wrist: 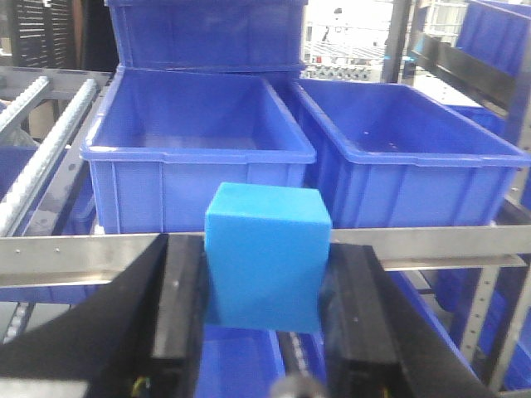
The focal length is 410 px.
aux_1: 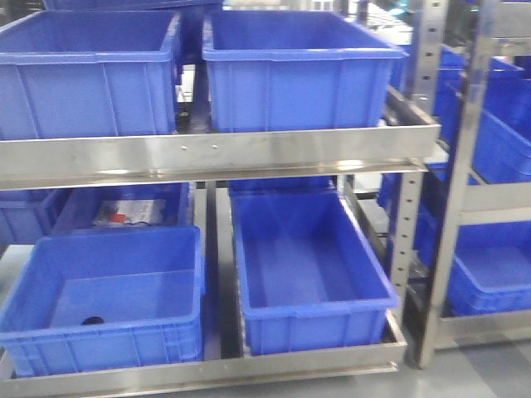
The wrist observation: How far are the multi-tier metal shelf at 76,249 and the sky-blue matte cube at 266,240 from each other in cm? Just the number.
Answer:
60.6
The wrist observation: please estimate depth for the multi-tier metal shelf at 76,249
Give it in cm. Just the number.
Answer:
63.5
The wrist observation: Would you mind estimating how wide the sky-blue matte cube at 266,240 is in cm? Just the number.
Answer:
3.2
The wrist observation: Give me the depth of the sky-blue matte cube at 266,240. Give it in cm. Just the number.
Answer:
10.5
